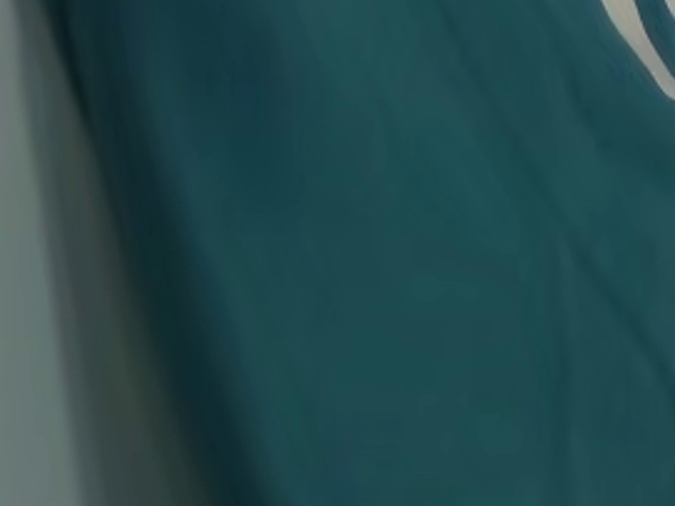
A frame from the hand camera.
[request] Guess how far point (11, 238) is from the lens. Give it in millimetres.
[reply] 205 mm.
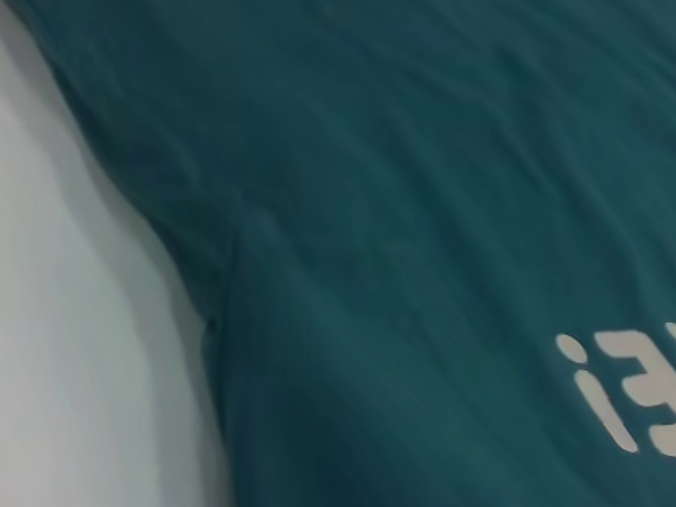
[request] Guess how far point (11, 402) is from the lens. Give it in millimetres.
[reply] 231 mm.
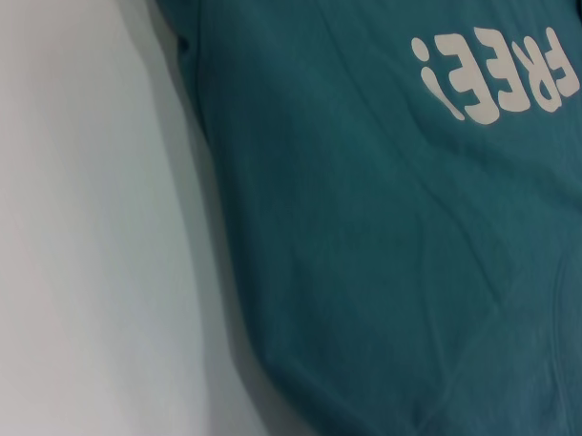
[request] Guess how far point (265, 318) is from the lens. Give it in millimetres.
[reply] 196 mm.
